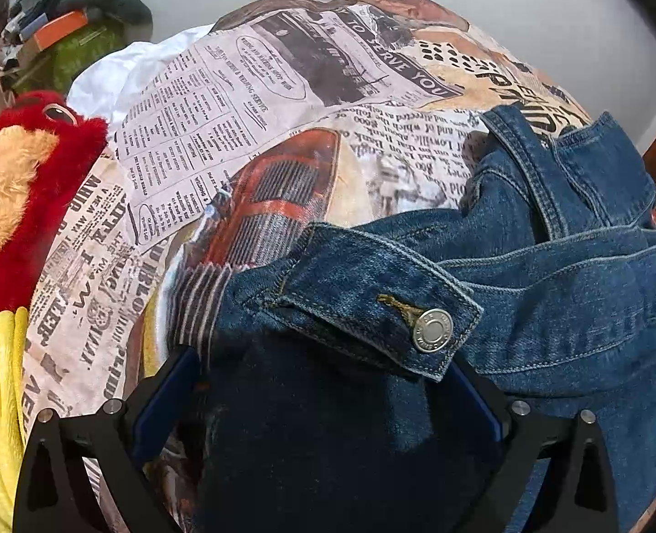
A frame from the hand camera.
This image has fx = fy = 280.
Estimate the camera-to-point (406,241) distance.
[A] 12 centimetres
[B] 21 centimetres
[A]

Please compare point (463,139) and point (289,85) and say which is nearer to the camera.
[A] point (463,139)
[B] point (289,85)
[A]

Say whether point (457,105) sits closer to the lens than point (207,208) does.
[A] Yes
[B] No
[B]

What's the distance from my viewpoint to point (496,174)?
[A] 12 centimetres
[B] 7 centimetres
[A]

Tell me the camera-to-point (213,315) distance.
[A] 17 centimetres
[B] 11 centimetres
[B]

